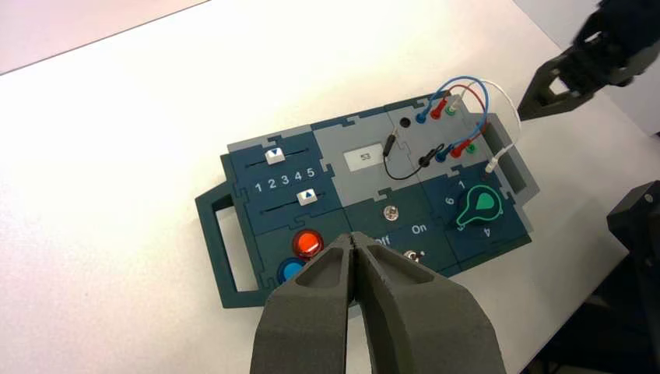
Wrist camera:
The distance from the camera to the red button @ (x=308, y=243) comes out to thirty-four centimetres.
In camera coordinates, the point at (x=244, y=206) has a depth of thirty-six centimetres.
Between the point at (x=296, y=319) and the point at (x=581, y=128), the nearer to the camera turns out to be the point at (x=296, y=319).
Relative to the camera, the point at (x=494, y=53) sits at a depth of sixty-one centimetres.
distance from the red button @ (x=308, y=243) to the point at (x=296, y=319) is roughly twenty-seven centimetres
